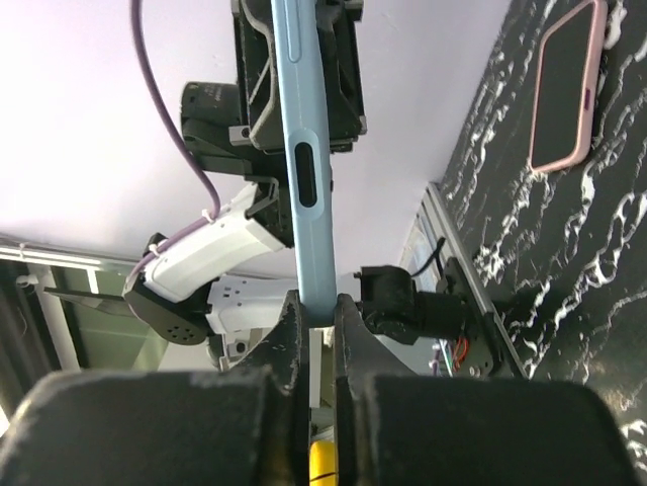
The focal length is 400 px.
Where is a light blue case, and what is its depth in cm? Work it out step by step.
Position in the image: (301, 88)
Edges: (288, 164), (328, 160)
Size in the image = √((328 − 288)² + (164 − 160)²) = 40 px
Physical size ≈ 1.2 cm
Depth = focal length × physical size / size in the image = 400 × 1.2 / 40 = 12.0 cm
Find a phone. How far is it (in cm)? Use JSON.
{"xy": [571, 45], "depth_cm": 37.8}
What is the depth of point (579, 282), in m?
0.339
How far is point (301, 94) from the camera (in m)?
0.114
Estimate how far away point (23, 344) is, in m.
2.788
